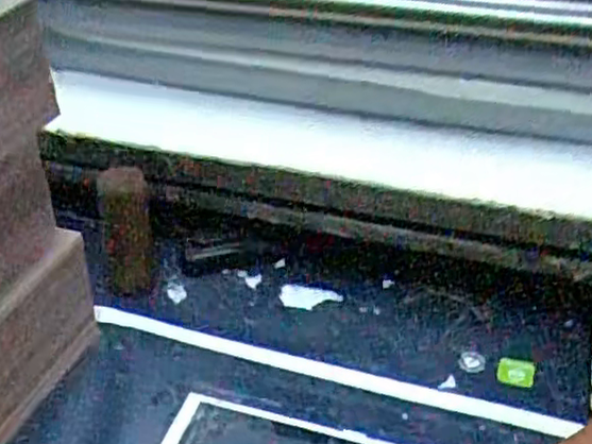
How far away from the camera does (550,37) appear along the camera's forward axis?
1.976 feet

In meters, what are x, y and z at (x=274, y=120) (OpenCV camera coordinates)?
(-0.021, -0.102, 0.749)

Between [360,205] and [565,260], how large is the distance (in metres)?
0.16

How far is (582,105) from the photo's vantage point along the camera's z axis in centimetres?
62.7

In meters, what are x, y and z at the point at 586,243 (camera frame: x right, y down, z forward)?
(0.215, 0.016, 0.556)

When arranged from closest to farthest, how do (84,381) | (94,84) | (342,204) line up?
(84,381) < (342,204) < (94,84)

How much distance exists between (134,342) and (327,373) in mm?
156

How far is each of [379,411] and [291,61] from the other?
0.32m

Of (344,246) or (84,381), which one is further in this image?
(344,246)

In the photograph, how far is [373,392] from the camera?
0.56 m

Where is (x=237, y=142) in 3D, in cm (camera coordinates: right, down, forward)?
(-6.2, -8.4, 78.7)

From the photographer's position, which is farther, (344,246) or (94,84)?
(94,84)

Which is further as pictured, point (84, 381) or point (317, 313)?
point (317, 313)

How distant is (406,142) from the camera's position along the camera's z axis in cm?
73.6

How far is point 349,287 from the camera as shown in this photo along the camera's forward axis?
640 mm

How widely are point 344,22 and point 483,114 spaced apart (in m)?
0.15

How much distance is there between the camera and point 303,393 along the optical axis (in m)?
0.56

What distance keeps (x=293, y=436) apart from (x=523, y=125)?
1.114ft

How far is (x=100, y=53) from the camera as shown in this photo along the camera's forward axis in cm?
76.0

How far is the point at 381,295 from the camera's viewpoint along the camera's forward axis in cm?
63.0

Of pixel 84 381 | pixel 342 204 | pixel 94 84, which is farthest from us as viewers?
pixel 94 84

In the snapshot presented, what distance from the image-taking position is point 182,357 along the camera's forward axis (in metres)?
0.59

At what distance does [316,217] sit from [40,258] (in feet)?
0.74
